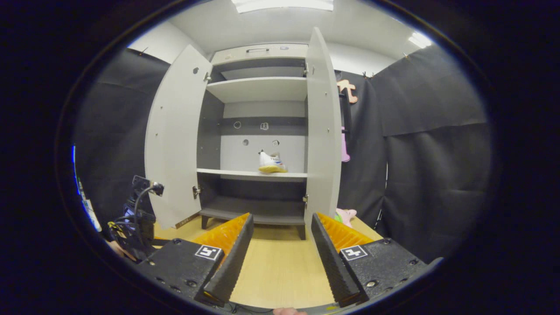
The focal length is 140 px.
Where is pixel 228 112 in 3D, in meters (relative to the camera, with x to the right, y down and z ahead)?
(-0.321, -0.340, 0.768)

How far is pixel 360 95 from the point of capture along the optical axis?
0.98m

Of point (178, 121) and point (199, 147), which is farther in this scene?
point (199, 147)

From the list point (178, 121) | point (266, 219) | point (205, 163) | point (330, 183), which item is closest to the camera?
point (330, 183)

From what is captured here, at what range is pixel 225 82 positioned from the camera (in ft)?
1.67

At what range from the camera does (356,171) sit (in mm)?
992

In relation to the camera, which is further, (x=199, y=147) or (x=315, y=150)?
(x=199, y=147)

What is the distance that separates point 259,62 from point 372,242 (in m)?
0.82

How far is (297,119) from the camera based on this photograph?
751mm

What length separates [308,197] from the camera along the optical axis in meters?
0.46

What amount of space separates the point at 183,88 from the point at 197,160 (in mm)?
351

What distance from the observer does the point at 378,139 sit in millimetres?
958

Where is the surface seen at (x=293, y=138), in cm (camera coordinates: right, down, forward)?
(6.8, -13.9, 75.8)

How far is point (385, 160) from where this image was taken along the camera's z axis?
0.95 metres

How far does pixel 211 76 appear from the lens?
51.9cm

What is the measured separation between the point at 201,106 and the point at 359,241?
0.70 m

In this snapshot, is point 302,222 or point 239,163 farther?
point 239,163

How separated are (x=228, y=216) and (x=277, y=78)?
0.68 metres

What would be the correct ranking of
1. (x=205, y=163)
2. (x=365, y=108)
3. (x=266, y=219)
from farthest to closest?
1. (x=365, y=108)
2. (x=205, y=163)
3. (x=266, y=219)

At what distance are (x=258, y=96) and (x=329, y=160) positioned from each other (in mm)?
627

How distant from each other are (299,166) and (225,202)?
1.451 feet

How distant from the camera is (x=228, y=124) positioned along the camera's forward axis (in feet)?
2.53

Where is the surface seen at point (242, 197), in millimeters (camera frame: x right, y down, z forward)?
(-216, 227, 735)
